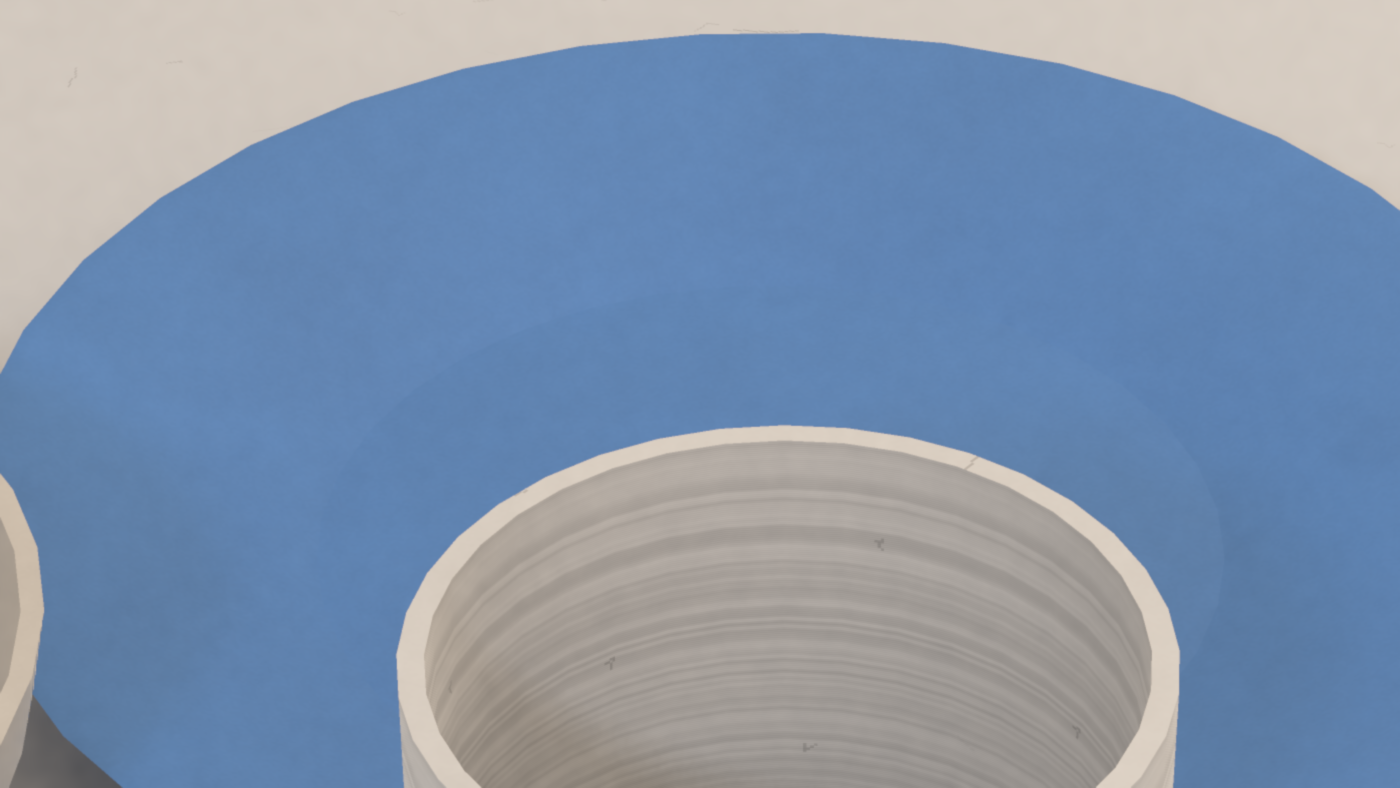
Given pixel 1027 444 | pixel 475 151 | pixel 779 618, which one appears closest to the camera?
pixel 779 618

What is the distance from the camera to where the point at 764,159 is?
0.774m

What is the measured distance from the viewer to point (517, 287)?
75.4cm

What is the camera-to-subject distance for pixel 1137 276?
749 millimetres

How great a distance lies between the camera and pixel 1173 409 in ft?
2.386

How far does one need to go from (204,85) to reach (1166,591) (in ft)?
0.723

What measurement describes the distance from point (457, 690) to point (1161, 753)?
8.4 centimetres

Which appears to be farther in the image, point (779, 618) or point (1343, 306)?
point (1343, 306)

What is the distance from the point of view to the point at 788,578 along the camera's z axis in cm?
55.1

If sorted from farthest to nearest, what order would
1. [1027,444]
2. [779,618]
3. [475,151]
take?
1. [475,151]
2. [1027,444]
3. [779,618]

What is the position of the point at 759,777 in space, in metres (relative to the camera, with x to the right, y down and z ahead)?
(0.007, 0.047, 0.569)

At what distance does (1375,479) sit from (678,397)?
0.111 m

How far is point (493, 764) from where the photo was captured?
1.781 feet

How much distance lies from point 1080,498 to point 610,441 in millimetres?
74

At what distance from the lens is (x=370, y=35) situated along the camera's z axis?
833mm

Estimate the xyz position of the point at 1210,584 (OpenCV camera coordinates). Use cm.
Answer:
(7.6, 2.8, 69.2)

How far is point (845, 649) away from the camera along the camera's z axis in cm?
55.7

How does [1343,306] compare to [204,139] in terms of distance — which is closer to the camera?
[1343,306]

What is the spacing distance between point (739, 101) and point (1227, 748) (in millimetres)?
176

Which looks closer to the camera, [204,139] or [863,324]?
[863,324]

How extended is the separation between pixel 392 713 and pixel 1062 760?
151 millimetres

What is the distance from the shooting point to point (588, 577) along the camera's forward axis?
0.542m

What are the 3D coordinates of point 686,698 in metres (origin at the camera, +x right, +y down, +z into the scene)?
(-0.002, 0.037, 0.559)
